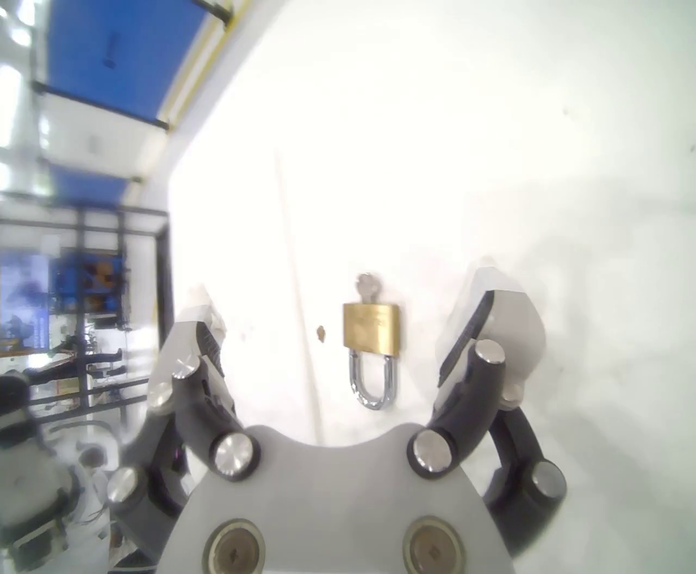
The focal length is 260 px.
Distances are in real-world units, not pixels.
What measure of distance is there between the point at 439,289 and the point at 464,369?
0.084 meters

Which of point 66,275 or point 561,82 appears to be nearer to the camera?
point 561,82

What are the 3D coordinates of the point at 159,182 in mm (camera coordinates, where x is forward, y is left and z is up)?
(2715, 2024, 1000)

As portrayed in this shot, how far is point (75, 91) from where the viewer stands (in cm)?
184.1

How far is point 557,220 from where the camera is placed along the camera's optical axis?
119mm

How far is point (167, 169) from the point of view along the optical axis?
252.8 cm

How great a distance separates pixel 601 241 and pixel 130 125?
346.7 centimetres

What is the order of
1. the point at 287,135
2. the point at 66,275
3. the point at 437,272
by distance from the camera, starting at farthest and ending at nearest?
the point at 66,275, the point at 287,135, the point at 437,272

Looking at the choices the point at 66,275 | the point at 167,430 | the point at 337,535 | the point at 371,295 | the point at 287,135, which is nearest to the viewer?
the point at 337,535

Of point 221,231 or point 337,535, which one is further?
point 221,231

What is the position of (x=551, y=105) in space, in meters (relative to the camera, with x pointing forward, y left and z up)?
(0.119, -0.098, 0.082)

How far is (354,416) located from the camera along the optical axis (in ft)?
0.658

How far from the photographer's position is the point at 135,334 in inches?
129.16

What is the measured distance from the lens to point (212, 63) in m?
1.868

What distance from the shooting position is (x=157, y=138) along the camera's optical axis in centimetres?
260.6

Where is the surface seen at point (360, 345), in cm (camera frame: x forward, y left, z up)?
(18.5, -0.9, -4.9)

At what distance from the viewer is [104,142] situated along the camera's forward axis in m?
2.451

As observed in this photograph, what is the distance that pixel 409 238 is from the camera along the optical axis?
6.72 inches

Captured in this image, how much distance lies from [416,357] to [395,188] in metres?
0.113

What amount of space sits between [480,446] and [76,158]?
399.9cm

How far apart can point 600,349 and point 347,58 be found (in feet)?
0.840

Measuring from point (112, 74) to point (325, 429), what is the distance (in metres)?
2.960

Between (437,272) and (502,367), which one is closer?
(502,367)
